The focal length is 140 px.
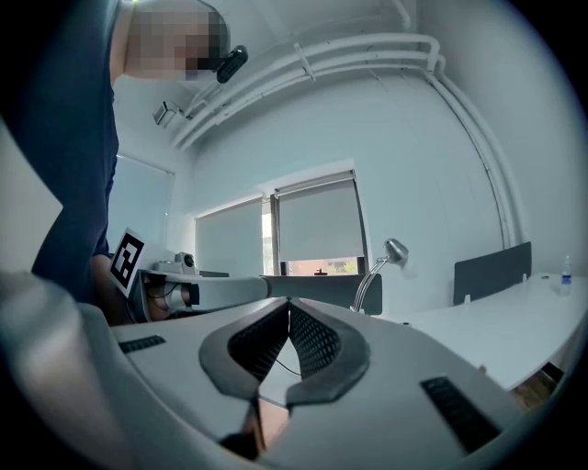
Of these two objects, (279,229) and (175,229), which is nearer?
(279,229)

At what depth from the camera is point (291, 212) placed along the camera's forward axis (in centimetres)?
122.7

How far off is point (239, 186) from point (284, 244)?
2.372 feet

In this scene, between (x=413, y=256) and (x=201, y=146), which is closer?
(x=413, y=256)

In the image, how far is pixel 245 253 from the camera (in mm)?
1327

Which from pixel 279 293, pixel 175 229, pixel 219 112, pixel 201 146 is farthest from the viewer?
pixel 201 146

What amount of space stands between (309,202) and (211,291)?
1.127 metres

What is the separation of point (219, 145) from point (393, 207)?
2115 mm

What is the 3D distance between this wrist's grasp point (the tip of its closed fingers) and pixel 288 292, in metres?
0.835

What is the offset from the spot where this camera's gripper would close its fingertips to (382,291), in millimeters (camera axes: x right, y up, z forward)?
(532, -296, 591)

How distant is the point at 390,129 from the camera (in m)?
0.771

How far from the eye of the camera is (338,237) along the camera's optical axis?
3.443 feet

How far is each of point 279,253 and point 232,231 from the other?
60.7 centimetres

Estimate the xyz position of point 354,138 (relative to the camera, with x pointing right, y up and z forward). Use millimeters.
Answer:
(459, 709, 881)

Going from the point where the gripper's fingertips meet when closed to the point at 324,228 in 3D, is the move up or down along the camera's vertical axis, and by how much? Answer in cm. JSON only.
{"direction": "up", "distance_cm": 8.5}

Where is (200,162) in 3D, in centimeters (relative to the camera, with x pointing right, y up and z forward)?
(-139.7, 104.8, 174.6)

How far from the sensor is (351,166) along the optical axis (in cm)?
97.4

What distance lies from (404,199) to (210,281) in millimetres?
1001

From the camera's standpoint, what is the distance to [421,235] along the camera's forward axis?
65.0 cm

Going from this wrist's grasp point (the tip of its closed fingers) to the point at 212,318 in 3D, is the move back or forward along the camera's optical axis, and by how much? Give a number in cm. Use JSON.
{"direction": "back", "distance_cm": 3.9}

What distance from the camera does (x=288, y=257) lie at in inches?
46.96

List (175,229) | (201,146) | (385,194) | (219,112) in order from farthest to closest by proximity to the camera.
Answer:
(201,146), (175,229), (219,112), (385,194)

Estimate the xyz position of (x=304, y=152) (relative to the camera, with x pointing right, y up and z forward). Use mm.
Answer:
(91, 643, 1034)

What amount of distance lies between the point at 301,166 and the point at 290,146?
0.259 meters

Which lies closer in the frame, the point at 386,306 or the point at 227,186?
the point at 386,306

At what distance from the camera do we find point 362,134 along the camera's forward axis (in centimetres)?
85.8

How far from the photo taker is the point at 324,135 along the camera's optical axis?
3.213 ft
